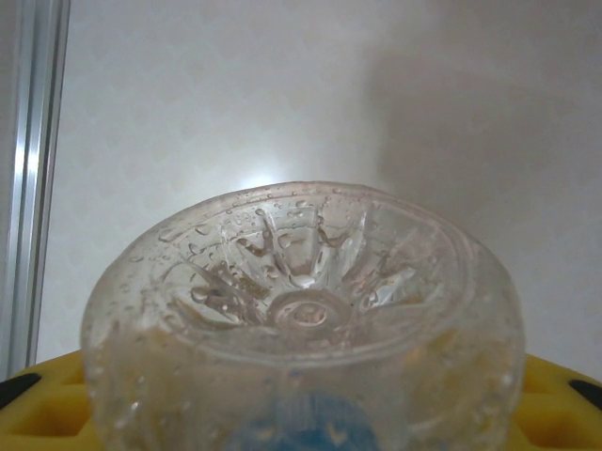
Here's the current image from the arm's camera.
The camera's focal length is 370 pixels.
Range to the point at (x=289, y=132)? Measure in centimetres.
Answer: 47.1 centimetres
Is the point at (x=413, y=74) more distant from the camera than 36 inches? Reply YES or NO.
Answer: NO
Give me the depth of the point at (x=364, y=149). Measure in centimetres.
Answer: 46.9 centimetres
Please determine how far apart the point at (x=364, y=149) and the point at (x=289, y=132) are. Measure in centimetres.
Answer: 9.8 centimetres
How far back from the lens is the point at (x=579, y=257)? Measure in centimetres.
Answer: 49.8 centimetres
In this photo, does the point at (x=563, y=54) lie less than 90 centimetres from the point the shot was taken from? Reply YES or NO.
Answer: YES
